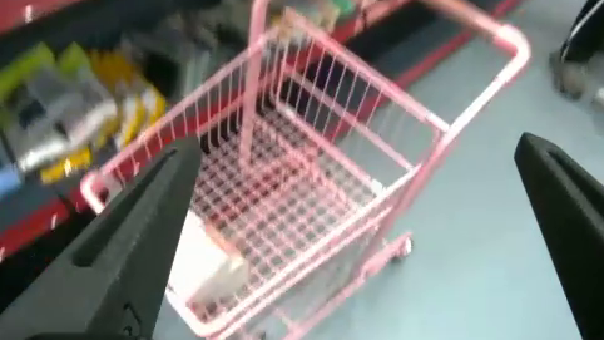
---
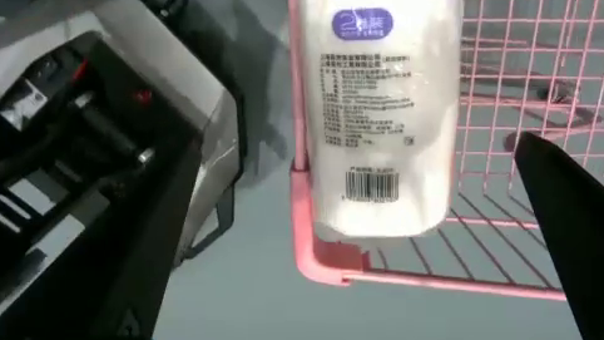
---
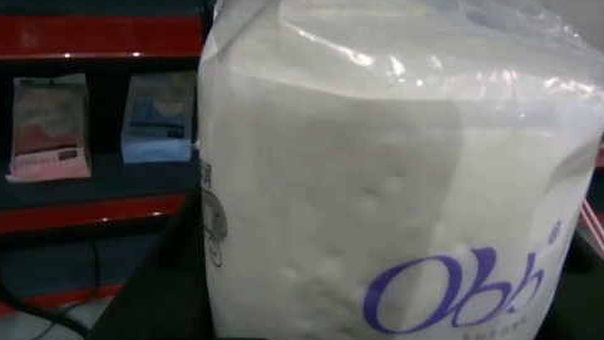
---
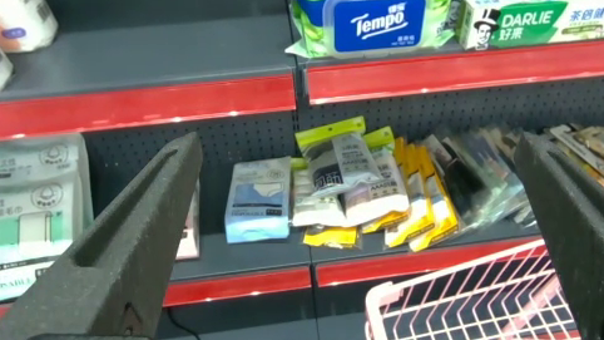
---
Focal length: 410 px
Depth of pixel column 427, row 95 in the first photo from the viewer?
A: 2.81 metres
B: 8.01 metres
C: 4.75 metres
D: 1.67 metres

D

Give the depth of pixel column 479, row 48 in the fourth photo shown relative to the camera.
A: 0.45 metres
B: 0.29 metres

A

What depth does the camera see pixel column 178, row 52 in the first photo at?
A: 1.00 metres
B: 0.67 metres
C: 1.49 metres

A

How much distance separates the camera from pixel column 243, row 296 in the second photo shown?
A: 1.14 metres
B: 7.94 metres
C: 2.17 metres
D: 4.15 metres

A

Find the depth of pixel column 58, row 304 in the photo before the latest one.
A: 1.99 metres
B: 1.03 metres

B

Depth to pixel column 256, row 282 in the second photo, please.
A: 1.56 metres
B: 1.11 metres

B

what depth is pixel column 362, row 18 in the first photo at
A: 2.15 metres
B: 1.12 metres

B

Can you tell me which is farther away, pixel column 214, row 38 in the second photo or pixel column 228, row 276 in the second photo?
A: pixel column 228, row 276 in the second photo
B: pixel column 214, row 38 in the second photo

A

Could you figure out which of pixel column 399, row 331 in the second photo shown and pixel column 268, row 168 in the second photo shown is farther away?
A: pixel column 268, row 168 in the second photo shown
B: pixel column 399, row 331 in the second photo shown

B

